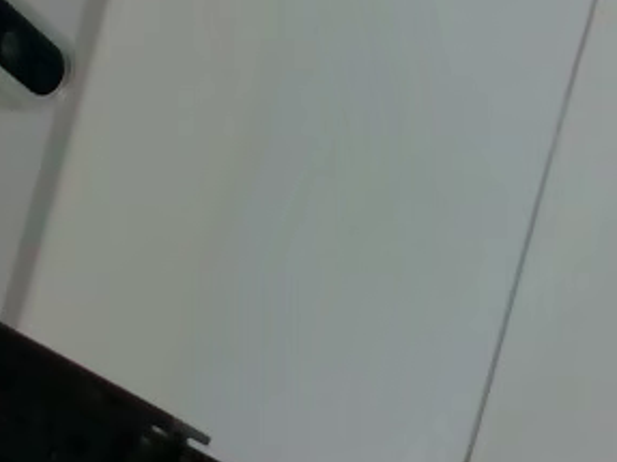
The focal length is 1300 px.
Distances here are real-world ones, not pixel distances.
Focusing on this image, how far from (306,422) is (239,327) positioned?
115 millimetres

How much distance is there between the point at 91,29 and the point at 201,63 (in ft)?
0.837

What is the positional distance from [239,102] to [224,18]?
0.280 feet

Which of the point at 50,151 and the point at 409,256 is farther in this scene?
the point at 50,151

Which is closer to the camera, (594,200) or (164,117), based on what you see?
(594,200)

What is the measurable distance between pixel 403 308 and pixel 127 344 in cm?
36.5

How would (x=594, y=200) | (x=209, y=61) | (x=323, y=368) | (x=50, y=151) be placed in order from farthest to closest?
(x=50, y=151) > (x=209, y=61) > (x=323, y=368) > (x=594, y=200)

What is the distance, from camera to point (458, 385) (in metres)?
0.666

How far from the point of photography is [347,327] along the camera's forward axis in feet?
2.510

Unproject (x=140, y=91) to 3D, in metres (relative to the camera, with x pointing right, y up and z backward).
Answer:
(-0.142, 0.118, -1.104)

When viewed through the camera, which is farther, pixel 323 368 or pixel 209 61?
pixel 209 61

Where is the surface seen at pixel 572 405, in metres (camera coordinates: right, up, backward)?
(0.121, -0.080, -0.593)

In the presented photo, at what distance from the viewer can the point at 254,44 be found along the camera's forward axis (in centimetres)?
94.0

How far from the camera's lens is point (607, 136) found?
1.997 ft

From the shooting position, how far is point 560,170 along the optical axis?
0.632 m

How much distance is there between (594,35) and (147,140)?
1.708 feet

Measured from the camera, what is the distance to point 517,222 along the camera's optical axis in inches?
25.65

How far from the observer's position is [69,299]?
1152 mm

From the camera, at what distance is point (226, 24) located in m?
0.989

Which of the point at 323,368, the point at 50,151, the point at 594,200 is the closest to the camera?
the point at 594,200

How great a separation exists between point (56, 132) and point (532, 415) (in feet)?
2.459

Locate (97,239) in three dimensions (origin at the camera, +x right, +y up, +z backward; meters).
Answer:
(-0.182, -0.007, -1.125)

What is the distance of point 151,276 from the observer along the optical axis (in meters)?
1.015
